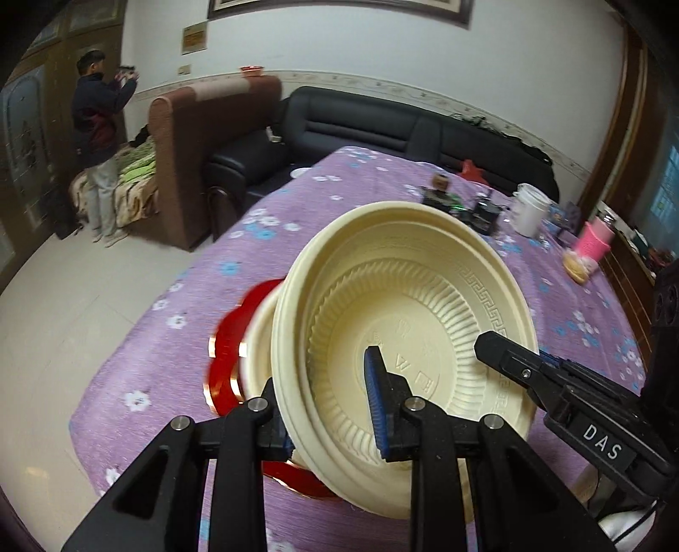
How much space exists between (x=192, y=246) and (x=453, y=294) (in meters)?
1.559

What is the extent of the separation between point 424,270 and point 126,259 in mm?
1823

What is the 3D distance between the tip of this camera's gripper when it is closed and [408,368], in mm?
42

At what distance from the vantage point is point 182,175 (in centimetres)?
105.6

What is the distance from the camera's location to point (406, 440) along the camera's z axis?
6.8 cm

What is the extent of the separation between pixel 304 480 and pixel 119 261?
182.0 centimetres

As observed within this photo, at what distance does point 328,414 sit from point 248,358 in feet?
0.179

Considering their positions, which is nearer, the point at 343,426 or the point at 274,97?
the point at 343,426

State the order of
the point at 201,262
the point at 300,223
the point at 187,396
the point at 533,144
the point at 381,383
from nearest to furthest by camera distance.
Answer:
the point at 381,383 < the point at 187,396 < the point at 201,262 < the point at 300,223 < the point at 533,144

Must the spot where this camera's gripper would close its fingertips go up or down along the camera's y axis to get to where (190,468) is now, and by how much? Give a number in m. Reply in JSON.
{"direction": "down", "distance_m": 0.017}

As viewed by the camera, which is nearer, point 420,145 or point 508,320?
point 508,320

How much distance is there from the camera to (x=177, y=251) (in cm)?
137.4

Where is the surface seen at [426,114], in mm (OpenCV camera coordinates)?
(527, -1020, 1246)

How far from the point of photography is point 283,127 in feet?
4.571

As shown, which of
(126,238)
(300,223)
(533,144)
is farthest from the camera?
(126,238)

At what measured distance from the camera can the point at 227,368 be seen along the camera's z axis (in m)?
0.175

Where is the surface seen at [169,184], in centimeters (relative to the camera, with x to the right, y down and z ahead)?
(-86.3, -51.9, 105.4)

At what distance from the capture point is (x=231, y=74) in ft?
4.709

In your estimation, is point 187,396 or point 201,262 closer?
point 187,396

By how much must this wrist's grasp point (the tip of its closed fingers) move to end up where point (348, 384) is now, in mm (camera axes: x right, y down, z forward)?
(5, 14, -9)

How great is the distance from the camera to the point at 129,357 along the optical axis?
0.192 metres

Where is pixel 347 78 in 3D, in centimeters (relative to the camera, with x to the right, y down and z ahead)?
(6.3, -138.2, 133.9)

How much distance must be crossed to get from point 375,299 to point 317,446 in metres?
0.089

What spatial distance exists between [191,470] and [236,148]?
149.8cm

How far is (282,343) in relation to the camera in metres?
0.082

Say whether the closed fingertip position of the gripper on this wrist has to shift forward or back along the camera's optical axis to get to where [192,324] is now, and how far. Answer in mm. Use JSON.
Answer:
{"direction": "forward", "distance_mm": 104}

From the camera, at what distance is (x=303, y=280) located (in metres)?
0.094
